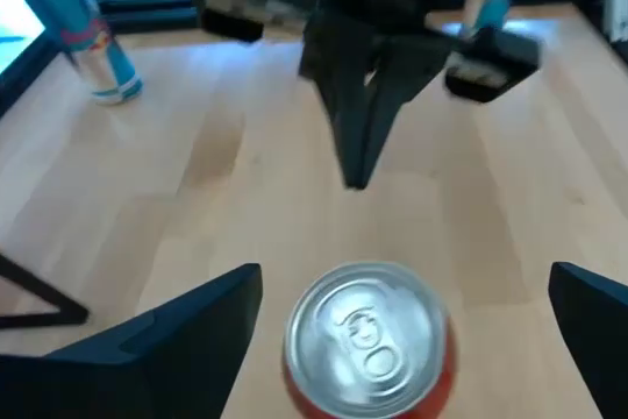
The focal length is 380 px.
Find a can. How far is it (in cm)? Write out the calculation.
Pixel: (72, 21)
Endpoints: (67, 57), (108, 29)
Size in pixels = sqrt((108 - 67)**2 + (57 - 29)**2) = 50 px
True size ~ 5.0 cm
Distance = focal length * true size / size in pixels = 380 * 5.0 / 50 = 38.0 cm
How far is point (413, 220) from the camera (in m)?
0.308
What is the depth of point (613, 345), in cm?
7.8
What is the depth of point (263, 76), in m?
0.449
